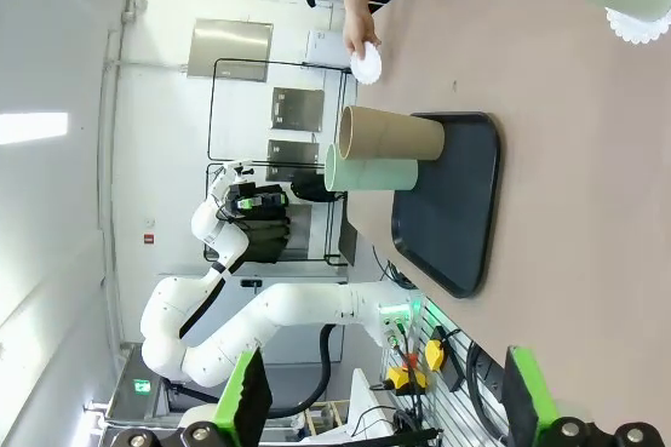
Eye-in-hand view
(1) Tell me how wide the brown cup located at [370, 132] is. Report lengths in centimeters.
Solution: Roughly 6.9cm.
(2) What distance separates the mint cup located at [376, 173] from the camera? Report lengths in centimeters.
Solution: The depth is 75.0cm.
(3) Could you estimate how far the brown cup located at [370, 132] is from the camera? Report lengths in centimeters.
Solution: About 63.6cm from the camera.
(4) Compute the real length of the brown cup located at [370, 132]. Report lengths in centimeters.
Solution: 16.9cm.
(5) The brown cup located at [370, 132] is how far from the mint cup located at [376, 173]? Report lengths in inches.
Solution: It comes to 4.8in.
